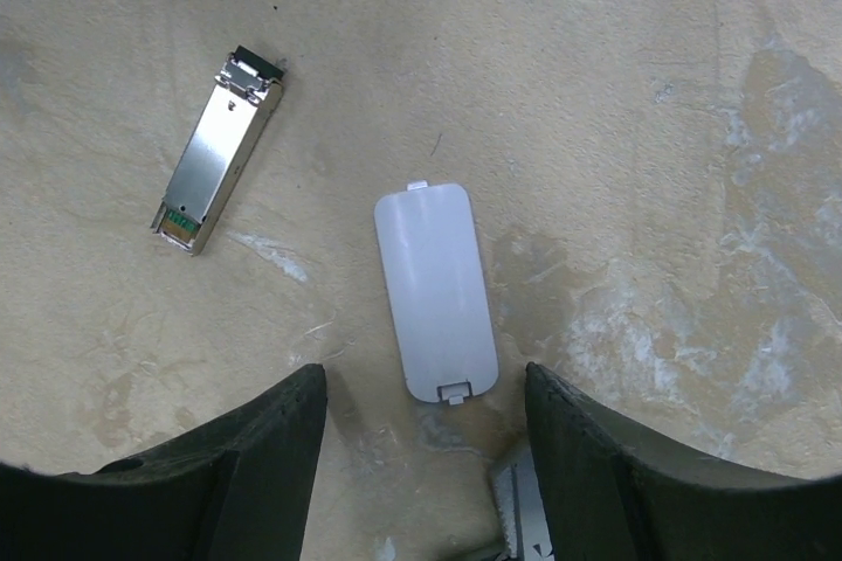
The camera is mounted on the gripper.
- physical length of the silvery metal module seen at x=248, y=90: 6 centimeters
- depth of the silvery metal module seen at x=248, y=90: 13 centimeters
